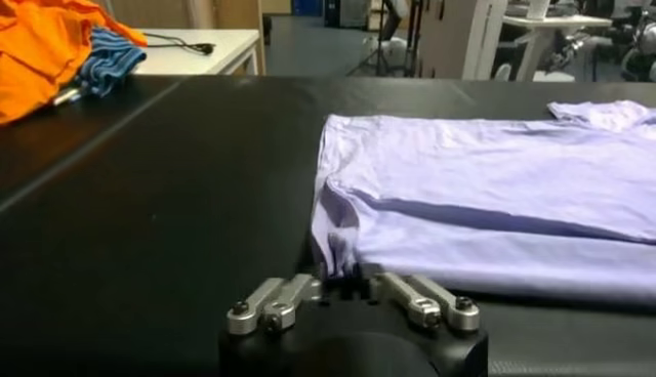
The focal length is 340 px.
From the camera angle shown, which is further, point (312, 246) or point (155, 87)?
point (155, 87)

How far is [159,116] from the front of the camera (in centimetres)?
50.0

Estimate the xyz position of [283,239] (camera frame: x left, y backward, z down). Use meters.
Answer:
(0.037, -0.279, 0.041)

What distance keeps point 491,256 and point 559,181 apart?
16.2 cm

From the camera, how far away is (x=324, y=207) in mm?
283

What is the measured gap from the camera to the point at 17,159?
38.7 cm

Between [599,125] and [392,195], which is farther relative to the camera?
[599,125]

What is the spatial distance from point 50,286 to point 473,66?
4.611 ft

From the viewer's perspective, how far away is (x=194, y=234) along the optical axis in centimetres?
28.3

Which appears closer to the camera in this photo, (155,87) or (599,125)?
(599,125)

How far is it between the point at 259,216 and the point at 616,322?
26.8 centimetres

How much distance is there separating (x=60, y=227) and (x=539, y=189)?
1.450ft

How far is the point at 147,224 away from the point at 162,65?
1.985 ft

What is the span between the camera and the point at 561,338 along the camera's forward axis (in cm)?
20.2

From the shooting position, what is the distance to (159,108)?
52.7cm

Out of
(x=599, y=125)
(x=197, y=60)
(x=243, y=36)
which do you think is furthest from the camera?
(x=243, y=36)

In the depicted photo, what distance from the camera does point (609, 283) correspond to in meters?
0.224

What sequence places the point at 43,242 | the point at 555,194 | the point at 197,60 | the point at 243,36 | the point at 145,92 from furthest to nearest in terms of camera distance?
the point at 243,36, the point at 197,60, the point at 145,92, the point at 555,194, the point at 43,242

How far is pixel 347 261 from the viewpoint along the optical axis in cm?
25.7

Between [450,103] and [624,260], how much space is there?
1.176 ft

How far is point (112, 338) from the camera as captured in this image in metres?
0.201

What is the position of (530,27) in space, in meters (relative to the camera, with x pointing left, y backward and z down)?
(-0.759, -1.252, -0.610)

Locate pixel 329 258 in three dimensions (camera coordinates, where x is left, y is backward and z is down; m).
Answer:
(-0.001, -0.261, 0.053)
